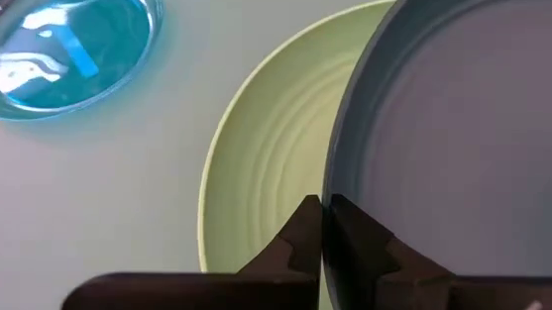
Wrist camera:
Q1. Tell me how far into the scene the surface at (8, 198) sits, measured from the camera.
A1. roughly 21.6 centimeters

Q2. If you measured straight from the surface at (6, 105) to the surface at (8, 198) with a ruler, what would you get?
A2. roughly 7.2 centimeters

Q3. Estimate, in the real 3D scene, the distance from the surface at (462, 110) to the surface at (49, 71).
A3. roughly 28.5 centimeters

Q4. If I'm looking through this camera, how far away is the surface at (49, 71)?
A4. roughly 25.3 centimeters

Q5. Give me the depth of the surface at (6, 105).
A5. roughly 24.0 centimeters

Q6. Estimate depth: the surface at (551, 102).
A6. roughly 12.4 centimeters

